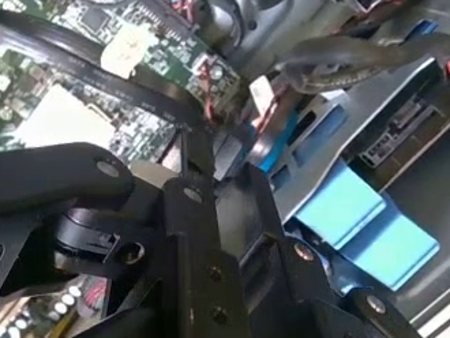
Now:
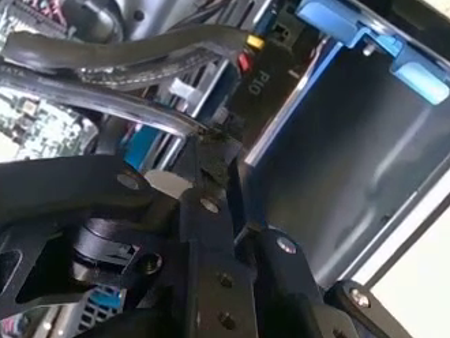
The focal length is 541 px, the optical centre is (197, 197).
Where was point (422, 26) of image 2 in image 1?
out of view
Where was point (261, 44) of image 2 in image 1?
out of view
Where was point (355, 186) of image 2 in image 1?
out of view
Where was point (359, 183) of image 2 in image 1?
out of view
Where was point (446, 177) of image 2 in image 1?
out of view
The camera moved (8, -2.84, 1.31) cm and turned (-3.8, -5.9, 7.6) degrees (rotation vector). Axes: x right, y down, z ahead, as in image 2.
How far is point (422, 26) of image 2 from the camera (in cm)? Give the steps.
Same point in image 1: out of view, so can't triangulate
Estimated depth ≈ 14.0 cm
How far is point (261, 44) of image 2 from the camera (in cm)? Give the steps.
Same point in image 1: out of view, so can't triangulate
Estimated depth ≈ 14.6 cm
